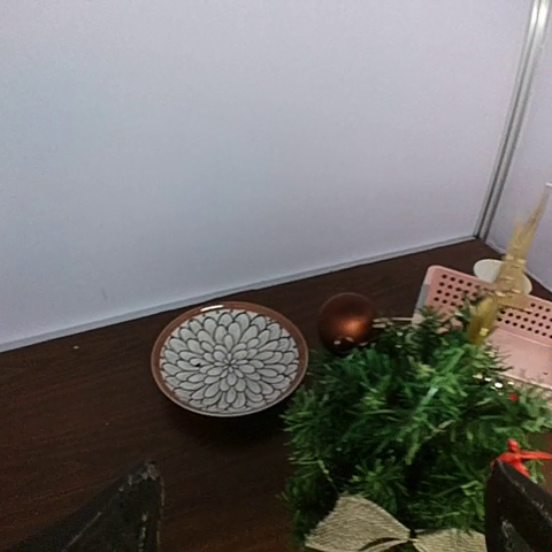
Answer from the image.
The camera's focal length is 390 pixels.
Input: How far ahead, along the approach direction, is the plate at (227, 359) from the gripper fingers? No need to be exact.
Output: 37 cm
Input: sideways move needed to align with the plate at (227, 359)? No need to be exact.
Output: 13 cm to the left
